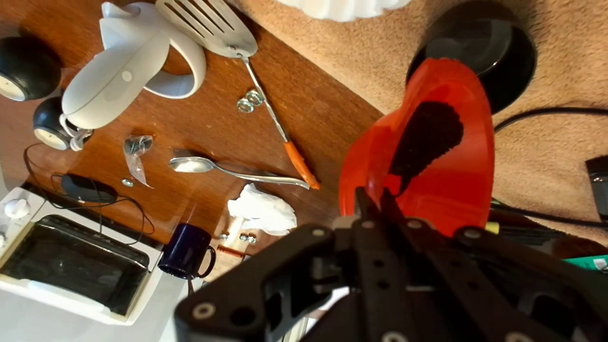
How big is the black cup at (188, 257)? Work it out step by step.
True size ≈ 11.3 cm
Edge pixels: (180, 277), (200, 228)
Size in the image = sqrt((200 - 180)^2 + (277 - 228)^2) = 53 px
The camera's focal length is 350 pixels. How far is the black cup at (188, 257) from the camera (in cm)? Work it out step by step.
Distance = focal length * true size / size in the image = 350 * 11.3 / 53 = 74.6 cm
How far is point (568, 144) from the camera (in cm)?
31.9
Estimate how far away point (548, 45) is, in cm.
24.8
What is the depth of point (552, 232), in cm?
43.2
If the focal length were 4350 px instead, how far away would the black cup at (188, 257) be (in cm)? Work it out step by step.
Distance = focal length * true size / size in the image = 4350 * 11.3 / 53 = 927.5 cm
